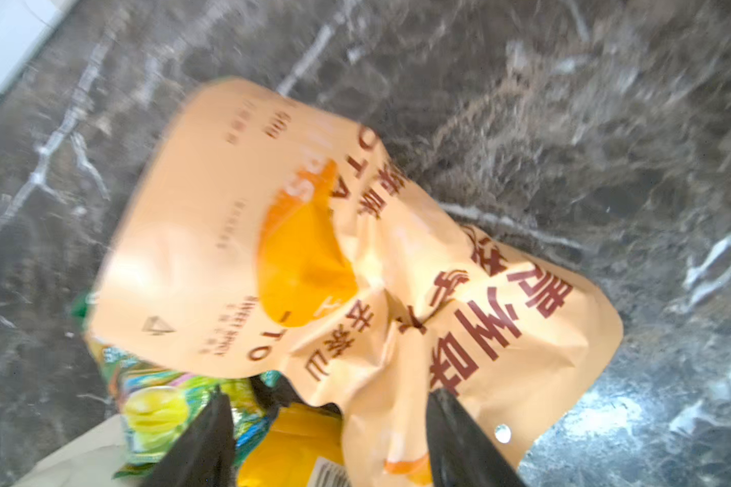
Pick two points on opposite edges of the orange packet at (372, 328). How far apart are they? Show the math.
Real span: about 20.9 cm
Edge pixels: (147, 172), (533, 441)
Apparent span = sqrt((533 - 147)^2 + (441 - 172)^2) = 470 px
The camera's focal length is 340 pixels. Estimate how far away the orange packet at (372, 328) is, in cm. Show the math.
Depth = focal length * real span / apparent span = 340 * 20.9 / 470 = 15.1 cm
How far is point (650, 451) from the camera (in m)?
0.180
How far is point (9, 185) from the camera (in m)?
0.362
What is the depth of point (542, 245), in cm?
19.3
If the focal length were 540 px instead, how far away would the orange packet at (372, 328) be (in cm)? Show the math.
Depth = focal length * real span / apparent span = 540 * 20.9 / 470 = 24.0 cm
